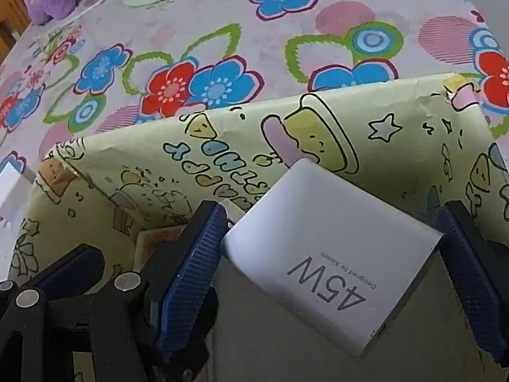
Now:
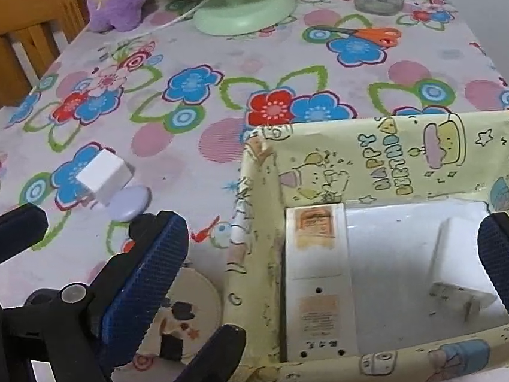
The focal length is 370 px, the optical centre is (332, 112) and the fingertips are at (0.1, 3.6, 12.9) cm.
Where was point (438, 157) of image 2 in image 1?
[309, 165]
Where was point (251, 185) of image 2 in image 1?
[36, 227]
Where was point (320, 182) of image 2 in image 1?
[157, 204]
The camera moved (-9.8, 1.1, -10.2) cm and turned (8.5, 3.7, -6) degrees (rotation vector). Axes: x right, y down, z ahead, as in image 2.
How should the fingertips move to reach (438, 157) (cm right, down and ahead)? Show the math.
Match in image 1: (309, 165)
Lens distortion: small
Corrected for the turn = (309, 165) rotated by (-8.5, -3.7, 6) degrees = (275, 219)
Shift in x = 275 - 438 = -163 px
Pixels from centre = 275 - 332 = -57 px
Depth = (focal length * move right - pixels from centre * move ahead) / shift = (370 * (-9.8) - (-57) * (-10.2)) / (-163) = (-3626 - 581.4) / (-163) = -4207.4 / (-163) = 25.8 cm
Right of the camera: about 7.6 cm
Down from the camera: about 3.3 cm
Offset = (right, down, depth) - fingertips = (7.6, 3.3, 25.8) - (0.1, 3.6, 12.9) = (7.5, -0.3, 12.9) cm
Would the fingertips close on that exact spot? no
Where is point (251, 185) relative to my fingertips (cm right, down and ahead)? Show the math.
Match in image 1: (36, 227)
Lens distortion: too large to triangulate
Depth by eye: about 20.5 cm
Right of the camera = (x - centre x) * depth / focal length = (251 - 332) * 20.5 / 370 = -4.5 cm
Down from the camera = (y - centre y) * depth / focal length = (185 - 112) * 20.5 / 370 = 4.0 cm
Offset = (right, down, depth) - fingertips = (-4.5, 4.0, 20.5) - (0.1, 3.6, 12.9) = (-4.6, 0.4, 7.6) cm
Would the fingertips close on that exact spot? no
